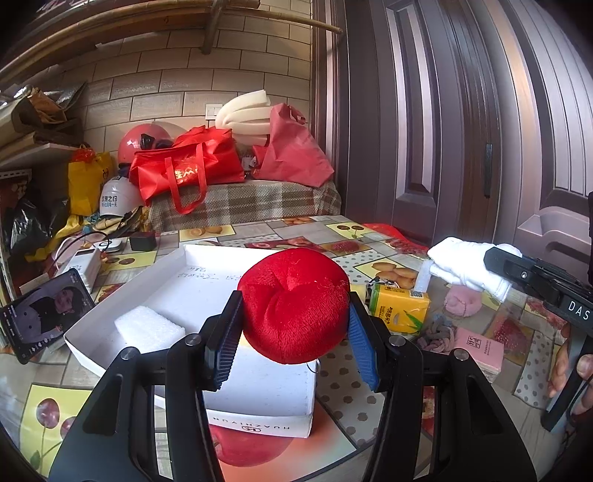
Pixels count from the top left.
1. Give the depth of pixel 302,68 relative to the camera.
103.8 centimetres
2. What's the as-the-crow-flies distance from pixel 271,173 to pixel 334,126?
38.2 centimetres
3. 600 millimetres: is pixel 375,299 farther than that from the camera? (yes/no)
no
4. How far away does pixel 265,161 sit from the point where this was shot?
83.0 centimetres
